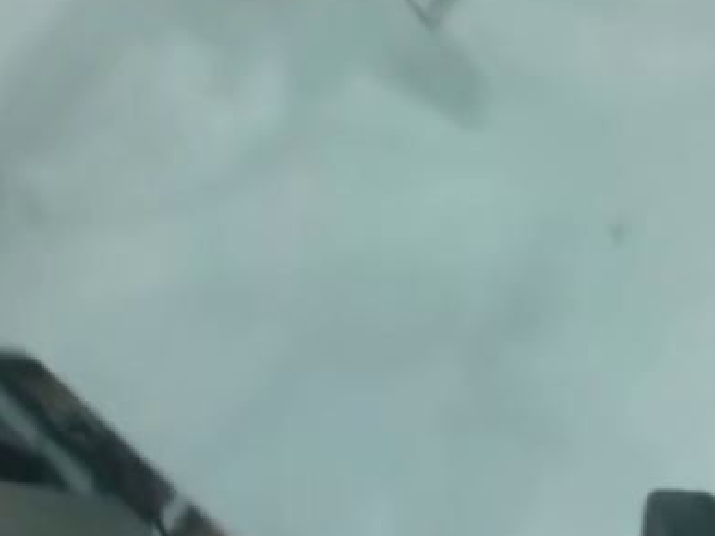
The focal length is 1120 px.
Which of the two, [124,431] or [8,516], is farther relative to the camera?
[8,516]

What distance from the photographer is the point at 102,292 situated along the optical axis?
643mm

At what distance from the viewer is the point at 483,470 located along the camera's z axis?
0.524m

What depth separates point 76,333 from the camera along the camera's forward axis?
25.28 inches

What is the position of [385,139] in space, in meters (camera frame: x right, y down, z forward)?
(0.015, -0.068, 0.597)

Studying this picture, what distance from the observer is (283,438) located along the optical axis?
0.570 m

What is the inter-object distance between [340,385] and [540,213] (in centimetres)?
13.1

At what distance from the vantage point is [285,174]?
2.021 ft

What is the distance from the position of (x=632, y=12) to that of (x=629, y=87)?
0.041m

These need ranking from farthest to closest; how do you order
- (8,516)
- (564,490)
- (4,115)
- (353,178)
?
1. (8,516)
2. (4,115)
3. (353,178)
4. (564,490)

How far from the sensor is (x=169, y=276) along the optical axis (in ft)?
2.058

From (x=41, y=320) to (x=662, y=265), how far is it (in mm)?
353

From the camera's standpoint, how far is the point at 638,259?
52.3cm

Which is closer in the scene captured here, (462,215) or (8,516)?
(462,215)

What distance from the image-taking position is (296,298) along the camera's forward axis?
0.591 m

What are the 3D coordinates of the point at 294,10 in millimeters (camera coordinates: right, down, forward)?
(-36, -147, 645)

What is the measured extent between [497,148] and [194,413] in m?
0.211

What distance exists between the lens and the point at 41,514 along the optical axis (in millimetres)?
964

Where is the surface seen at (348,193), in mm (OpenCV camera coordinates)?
(-5, -40, 596)

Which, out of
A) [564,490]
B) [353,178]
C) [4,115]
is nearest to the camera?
[564,490]

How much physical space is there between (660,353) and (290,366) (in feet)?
0.613

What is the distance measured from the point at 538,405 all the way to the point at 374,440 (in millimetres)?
84
